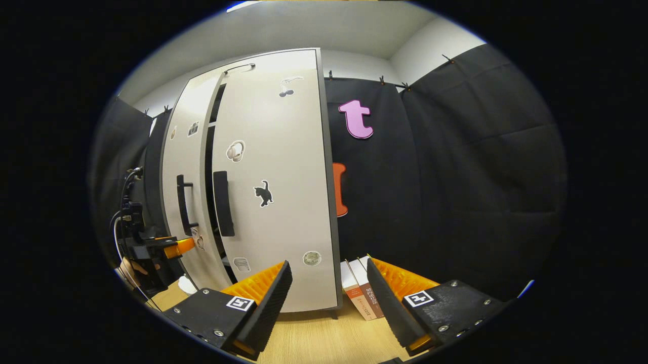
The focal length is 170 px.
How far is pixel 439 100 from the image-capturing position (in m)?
0.742

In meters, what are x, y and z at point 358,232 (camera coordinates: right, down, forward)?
(0.204, 0.324, 0.938)

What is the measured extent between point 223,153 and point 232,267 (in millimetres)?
371

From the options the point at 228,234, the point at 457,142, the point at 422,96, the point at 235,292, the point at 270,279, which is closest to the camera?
the point at 235,292

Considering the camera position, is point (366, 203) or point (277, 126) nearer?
point (277, 126)

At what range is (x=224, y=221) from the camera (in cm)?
32.3

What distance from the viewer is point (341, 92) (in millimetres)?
990

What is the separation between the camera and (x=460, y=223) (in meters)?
0.676

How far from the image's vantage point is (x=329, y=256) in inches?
15.46

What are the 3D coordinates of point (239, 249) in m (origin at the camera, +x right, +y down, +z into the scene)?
(-0.230, 0.195, 0.366)

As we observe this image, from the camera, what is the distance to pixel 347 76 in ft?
3.457

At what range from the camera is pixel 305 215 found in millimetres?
386

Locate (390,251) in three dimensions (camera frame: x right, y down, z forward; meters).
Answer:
(0.434, 0.490, 0.929)

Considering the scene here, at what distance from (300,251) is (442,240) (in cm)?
92.6

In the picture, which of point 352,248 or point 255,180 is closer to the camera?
point 255,180

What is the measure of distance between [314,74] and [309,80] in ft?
0.123

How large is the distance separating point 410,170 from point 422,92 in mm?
725

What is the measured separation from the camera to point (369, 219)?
94.3cm

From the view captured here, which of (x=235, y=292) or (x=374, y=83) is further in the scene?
(x=374, y=83)

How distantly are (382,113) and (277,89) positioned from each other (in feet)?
2.856

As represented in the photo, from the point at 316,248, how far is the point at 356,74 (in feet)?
4.802

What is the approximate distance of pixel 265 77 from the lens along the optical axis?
0.390 meters

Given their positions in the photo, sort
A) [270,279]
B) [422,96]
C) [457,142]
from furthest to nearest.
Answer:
[422,96], [457,142], [270,279]
